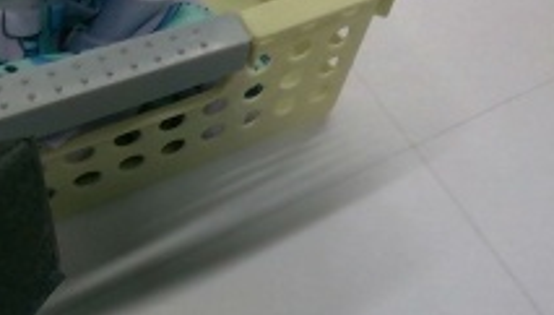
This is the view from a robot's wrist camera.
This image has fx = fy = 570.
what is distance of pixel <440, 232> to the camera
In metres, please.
0.215
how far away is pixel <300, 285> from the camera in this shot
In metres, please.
0.197
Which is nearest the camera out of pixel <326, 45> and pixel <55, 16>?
pixel <55, 16>
